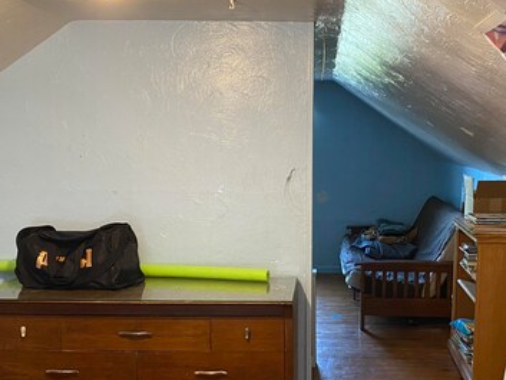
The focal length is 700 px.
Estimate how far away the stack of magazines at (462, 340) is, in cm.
410.2
